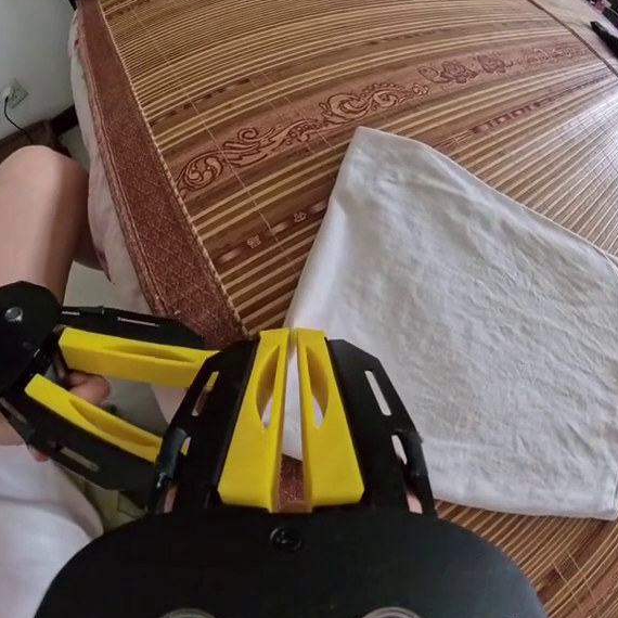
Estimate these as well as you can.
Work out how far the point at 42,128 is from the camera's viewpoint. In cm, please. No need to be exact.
99
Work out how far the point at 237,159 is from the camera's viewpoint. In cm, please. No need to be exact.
31
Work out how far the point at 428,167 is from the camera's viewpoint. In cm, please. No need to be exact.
29
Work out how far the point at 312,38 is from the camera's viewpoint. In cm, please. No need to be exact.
37
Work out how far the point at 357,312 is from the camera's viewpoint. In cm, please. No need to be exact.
27
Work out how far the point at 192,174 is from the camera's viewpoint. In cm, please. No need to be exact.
30
